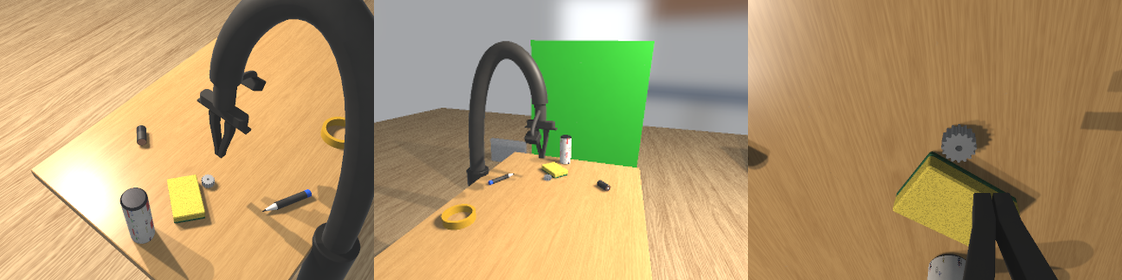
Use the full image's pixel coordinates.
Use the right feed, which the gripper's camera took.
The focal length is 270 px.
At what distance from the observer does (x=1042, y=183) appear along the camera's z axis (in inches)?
10.51

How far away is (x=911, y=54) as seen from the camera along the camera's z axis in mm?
206

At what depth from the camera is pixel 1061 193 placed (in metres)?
0.272

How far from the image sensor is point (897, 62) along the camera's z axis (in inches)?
8.30

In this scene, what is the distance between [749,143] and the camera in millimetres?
264

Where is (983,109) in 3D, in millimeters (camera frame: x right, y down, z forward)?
(42, -26, 227)

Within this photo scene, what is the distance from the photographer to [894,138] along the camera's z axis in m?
0.250

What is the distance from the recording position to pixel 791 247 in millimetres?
351

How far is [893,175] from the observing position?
274mm

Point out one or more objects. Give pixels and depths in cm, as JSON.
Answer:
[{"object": "gear", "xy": [958, 143], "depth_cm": 22.9}, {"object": "sponge", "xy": [942, 197], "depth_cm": 25.2}]

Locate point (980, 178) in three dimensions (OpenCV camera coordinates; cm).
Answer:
(4.6, 3.8, 26.7)
